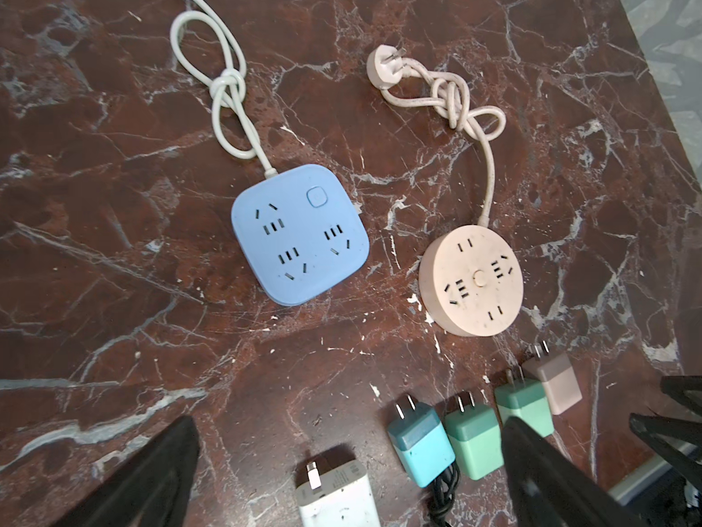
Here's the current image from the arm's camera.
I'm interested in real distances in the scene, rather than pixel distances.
The direct distance between the spot at <401, 122> and the spot at <299, 342> works out to 24.3 cm.
The direct distance between the blue socket block at <299, 234> and the spot at <659, 314> works out to 46.8 cm.
The direct distance between the spot at <379, 499> and the spot at <146, 100> works out to 38.0 cm.
